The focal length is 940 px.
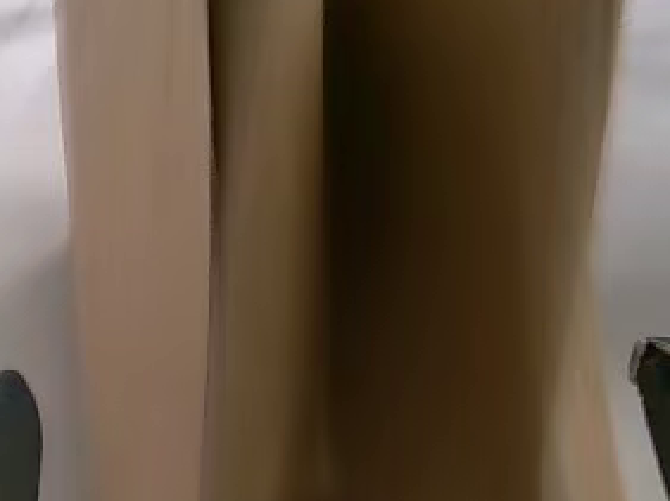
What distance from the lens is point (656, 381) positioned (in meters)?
0.101

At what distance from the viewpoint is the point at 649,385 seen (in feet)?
0.336

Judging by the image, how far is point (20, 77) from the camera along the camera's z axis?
382mm

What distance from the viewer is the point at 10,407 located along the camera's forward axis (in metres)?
0.086
